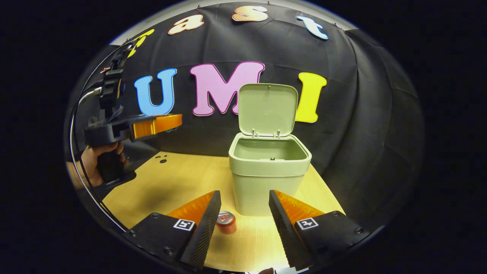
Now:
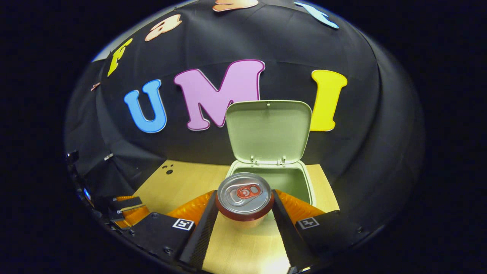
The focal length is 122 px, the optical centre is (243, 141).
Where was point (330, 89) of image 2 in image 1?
[312, 87]
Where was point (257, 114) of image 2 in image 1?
[260, 93]
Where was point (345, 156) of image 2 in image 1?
[329, 148]
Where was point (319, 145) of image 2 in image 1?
[305, 135]
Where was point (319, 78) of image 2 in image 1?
[304, 79]
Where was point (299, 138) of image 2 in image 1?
[290, 114]
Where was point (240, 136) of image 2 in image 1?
[246, 110]
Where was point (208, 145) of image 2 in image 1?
[207, 132]
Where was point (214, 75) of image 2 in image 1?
[224, 70]
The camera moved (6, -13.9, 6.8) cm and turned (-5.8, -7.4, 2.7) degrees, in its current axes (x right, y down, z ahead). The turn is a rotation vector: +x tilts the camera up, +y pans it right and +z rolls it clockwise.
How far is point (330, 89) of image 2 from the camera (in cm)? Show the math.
Match in image 1: (312, 87)
Lens distortion: too large to triangulate
Depth by eye ≈ 32.4 cm
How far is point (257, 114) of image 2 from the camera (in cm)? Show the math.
Match in image 1: (260, 93)
Lens distortion: too large to triangulate
Depth by eye ≈ 25.5 cm
